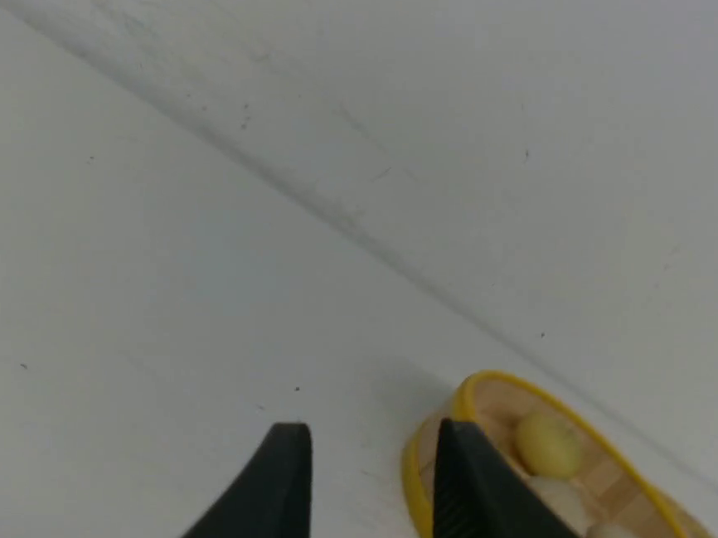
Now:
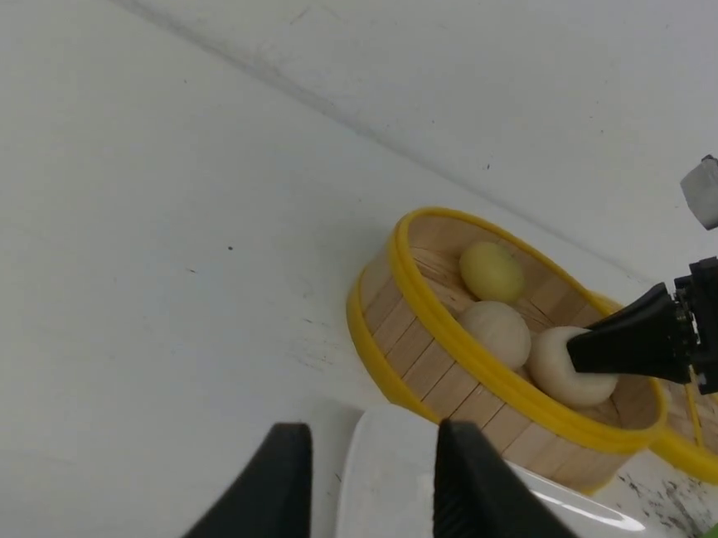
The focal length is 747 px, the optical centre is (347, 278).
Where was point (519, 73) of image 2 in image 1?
[583, 251]
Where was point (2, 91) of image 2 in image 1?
[108, 216]
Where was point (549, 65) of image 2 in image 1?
[613, 247]
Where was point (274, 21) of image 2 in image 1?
[356, 178]
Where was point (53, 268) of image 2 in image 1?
[134, 389]
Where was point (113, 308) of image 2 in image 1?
[183, 436]
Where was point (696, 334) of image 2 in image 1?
moved
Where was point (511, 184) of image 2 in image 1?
[566, 356]
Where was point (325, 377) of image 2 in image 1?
[377, 535]
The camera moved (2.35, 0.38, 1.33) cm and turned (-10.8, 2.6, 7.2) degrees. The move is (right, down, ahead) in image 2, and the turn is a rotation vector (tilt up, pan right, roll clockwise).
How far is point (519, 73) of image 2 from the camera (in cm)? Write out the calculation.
Same point in image 1: (583, 251)
Lens distortion: small
With the camera's turn undone = (583, 251) rotated by (10.8, -2.6, -7.2) degrees = (538, 81)
Parallax in x = 538 - 519 = 19 px
Pixels from centre = 538 - 347 = 191 px
Depth = (focal length * move right - pixels from centre * move ahead) / parallax = (747 * 2.35 - 191 * 1.33) / 19 = (1755.45 - 254.03) / 19 = 1501.42 / 19 = 79.0 cm
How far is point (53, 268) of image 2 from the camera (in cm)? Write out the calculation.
Same point in image 1: (134, 389)
Lens distortion: small
With the camera's turn undone = (134, 389) rotated by (10.8, -2.6, -7.2) degrees = (107, 276)
Parallax in x = 107 - 53 = 54 px
Pixels from centre = 107 - 347 = -240 px
Depth = (focal length * move right - pixels from centre * move ahead) / parallax = (747 * 2.35 - (-240) * 1.33) / 54 = (1755.45 - (-319.2)) / 54 = 2074.65 / 54 = 38.4 cm
